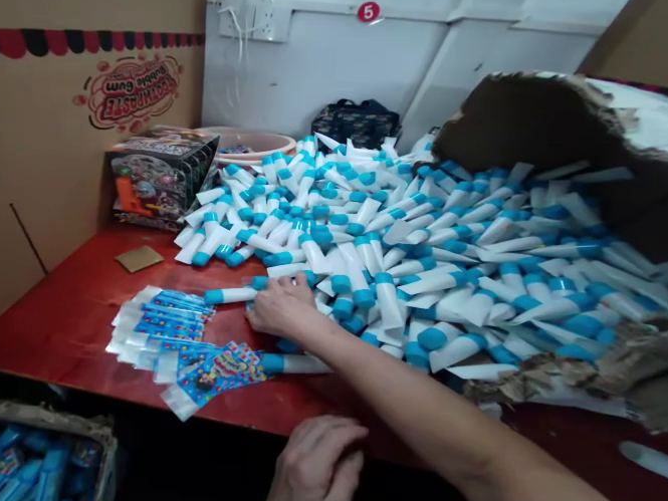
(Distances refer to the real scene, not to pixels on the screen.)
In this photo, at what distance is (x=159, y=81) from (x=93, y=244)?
468 millimetres

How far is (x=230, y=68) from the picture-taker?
2.391 ft

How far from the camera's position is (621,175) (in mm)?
676

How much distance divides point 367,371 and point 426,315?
0.727 feet

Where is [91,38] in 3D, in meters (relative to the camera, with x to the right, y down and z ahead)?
(-0.323, -0.383, 0.317)

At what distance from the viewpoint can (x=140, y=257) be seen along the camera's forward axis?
50.5cm

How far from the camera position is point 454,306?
53.8 centimetres

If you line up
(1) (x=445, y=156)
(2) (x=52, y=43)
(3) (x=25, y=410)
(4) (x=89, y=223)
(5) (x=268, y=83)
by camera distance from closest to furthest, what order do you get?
1. (2) (x=52, y=43)
2. (3) (x=25, y=410)
3. (4) (x=89, y=223)
4. (1) (x=445, y=156)
5. (5) (x=268, y=83)

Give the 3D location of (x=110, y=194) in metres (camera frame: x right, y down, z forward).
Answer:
(-0.420, -0.136, 0.509)

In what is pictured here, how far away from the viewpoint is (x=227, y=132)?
0.853 m

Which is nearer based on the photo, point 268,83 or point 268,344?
point 268,344

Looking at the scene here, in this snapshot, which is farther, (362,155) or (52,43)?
(362,155)

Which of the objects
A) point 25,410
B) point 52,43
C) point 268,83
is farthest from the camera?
point 268,83

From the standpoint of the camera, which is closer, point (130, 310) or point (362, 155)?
point (130, 310)

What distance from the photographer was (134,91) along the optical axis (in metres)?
0.462

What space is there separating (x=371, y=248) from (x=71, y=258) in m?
0.530

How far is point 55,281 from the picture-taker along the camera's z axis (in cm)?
43.1

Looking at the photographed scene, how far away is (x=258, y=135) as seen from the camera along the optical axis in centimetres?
96.8

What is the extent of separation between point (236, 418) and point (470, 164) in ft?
2.420

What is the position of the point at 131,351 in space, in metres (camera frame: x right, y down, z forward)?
(-0.259, 0.174, 0.386)

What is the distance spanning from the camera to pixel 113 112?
0.426 m

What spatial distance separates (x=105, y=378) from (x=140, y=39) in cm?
69.3

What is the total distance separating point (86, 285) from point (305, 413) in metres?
0.388
